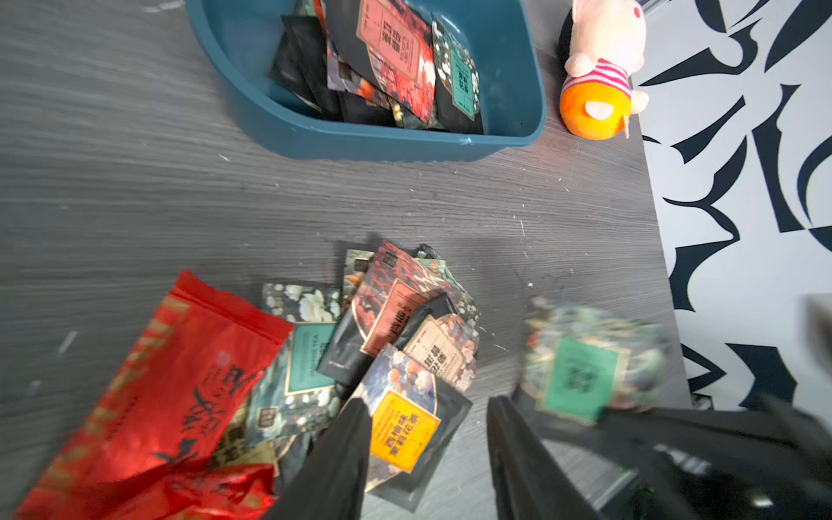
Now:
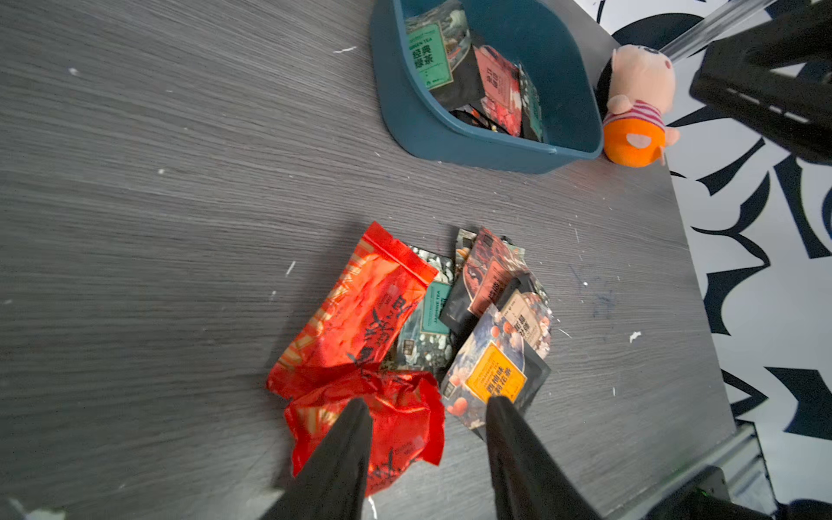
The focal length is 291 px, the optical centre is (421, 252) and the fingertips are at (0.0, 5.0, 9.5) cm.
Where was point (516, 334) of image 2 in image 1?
[425, 372]
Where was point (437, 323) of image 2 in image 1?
[314, 376]
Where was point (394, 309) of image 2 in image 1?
[226, 384]
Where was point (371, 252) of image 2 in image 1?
[182, 312]
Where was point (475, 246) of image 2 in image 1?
[371, 269]
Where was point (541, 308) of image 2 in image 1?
[465, 331]
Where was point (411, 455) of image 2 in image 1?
out of view
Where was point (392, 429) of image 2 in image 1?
out of view
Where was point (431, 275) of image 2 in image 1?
[285, 328]
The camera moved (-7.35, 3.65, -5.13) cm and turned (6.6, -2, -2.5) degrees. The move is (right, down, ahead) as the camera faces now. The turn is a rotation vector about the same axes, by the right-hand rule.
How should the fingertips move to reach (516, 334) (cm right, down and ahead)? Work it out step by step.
Match in image 1: (425, 372)
Lens distortion: small
With the camera's turn undone = (425, 372) rotated by (-6.6, 2, 2.5) degrees = (429, 414)
Parallax in x = 429 − 516 = -87 px
Pixels from centre = 429 − 421 = 8 px
Depth = (focal length × move right − pixels from centre × move ahead) / parallax = (291 × (-7.35) − 8 × (-5.13)) / (-87) = (-2138.85 − (-41.04)) / (-87) = -2097.81 / (-87) = 24.1 cm
Right of the camera ≈ 7.9 cm
Down from the camera ≈ 6.3 cm
Offset = (right, down, depth) − fingertips = (7.9, 6.3, 24.1) − (0.0, 5.0, 9.5) = (7.9, 1.3, 14.6) cm
Would closing now pinch that exact spot? no
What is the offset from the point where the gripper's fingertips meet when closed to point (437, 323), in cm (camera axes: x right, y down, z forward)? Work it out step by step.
Match in image 1: (314, 376)
Lens distortion: small
With the camera's turn undone = (314, 376) rotated by (-6.6, 2, 2.5) degrees = (313, 411)
Parallax in x = 313 − 437 = -124 px
Pixels from centre = 313 − 421 = -108 px
Depth = (focal length × move right − pixels from centre × move ahead) / parallax = (291 × (-7.35) − (-108) × (-5.13)) / (-124) = (-2138.85 − 554.04) / (-124) = -2692.89 / (-124) = 21.7 cm
Right of the camera ≈ 1.2 cm
Down from the camera ≈ 5.0 cm
Offset = (right, down, depth) − fingertips = (1.2, 5.0, 21.7) − (0.0, 5.0, 9.5) = (1.2, 0.0, 12.2) cm
Would closing now pinch that exact spot? no
